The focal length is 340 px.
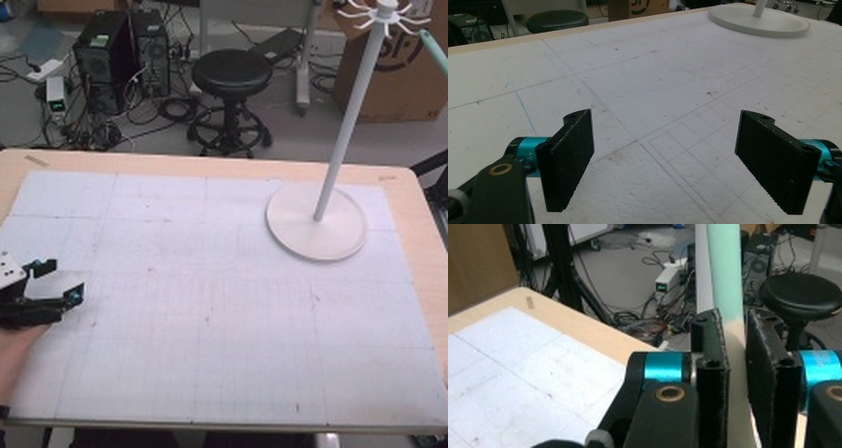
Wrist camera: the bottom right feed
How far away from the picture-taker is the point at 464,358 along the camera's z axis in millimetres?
722

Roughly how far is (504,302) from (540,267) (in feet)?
5.68

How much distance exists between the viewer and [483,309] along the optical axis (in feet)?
2.87

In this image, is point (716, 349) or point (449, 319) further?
point (449, 319)

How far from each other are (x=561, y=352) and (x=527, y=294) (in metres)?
0.29

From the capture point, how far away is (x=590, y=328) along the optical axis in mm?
772

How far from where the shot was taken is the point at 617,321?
1991mm

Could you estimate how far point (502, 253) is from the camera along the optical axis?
2203 millimetres

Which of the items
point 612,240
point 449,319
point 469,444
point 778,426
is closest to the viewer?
point 778,426

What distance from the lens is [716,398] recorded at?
78 mm

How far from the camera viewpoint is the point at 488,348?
2.441ft

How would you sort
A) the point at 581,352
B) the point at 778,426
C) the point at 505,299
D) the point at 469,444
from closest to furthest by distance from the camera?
the point at 778,426 < the point at 469,444 < the point at 581,352 < the point at 505,299

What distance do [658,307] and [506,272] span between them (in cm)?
97.5

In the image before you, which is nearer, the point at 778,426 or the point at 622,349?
the point at 778,426

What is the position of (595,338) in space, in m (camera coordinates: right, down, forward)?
(-0.100, 0.004, 0.742)

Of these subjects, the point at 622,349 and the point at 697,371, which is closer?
the point at 697,371

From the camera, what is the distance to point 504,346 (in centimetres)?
74.6

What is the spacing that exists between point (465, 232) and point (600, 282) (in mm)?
795

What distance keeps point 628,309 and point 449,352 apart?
1401 mm

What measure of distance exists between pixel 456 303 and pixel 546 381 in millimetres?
1680

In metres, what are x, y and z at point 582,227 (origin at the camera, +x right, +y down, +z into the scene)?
(-0.476, -0.851, 2.775)

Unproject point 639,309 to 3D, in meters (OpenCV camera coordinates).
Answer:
(-0.024, -0.157, 2.090)

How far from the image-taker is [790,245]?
8.820 ft
